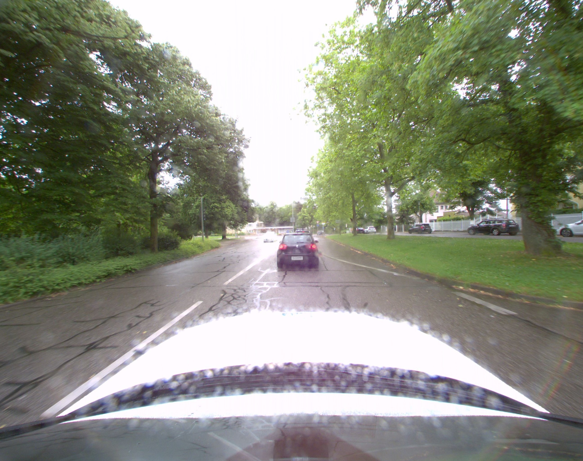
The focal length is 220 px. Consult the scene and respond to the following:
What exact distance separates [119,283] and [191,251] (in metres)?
9.07

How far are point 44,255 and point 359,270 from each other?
10.6m

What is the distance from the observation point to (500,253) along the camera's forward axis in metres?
8.24

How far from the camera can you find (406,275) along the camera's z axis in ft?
24.4

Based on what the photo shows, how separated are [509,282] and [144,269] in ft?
41.5

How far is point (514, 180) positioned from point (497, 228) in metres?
17.1

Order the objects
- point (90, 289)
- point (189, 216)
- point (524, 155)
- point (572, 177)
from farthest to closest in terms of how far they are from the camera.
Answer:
point (189, 216) > point (572, 177) > point (524, 155) > point (90, 289)

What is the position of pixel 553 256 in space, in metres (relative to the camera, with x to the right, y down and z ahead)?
(8.20, 0.87, 6.93)

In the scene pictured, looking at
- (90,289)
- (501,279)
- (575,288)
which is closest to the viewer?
(575,288)

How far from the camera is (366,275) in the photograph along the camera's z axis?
7.55 metres

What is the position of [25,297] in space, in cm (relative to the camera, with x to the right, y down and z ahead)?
(-705, 175, 568)

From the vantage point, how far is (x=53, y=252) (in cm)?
698

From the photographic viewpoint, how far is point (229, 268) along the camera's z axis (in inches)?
358

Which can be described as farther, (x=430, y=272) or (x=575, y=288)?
(x=430, y=272)

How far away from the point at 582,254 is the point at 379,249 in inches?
318

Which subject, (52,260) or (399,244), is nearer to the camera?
(52,260)

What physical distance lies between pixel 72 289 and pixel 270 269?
613 cm

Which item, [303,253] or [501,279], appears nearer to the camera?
[501,279]

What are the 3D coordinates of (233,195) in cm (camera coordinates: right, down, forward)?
(-424, -230, 1499)

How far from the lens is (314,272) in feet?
26.5

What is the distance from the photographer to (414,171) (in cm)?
786

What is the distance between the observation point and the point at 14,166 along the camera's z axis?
1160 cm

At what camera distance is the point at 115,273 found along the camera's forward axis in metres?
8.49
